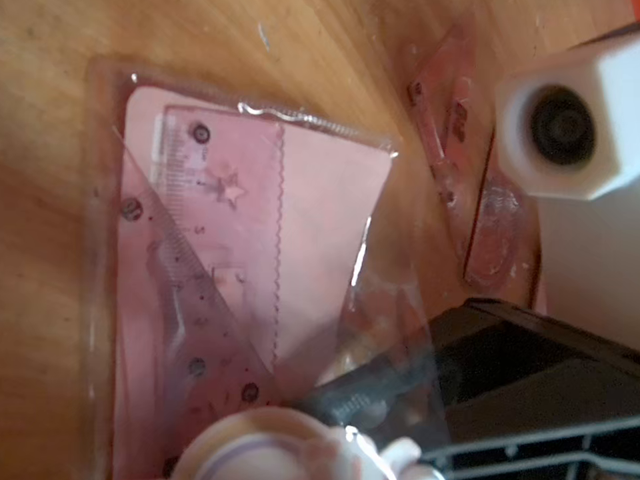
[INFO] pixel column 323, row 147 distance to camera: 14.9 cm
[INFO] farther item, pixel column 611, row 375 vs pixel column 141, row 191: pixel column 611, row 375
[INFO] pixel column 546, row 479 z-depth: 12.4 cm
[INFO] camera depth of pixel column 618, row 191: 12.5 cm
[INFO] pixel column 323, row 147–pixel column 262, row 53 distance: 3.4 cm
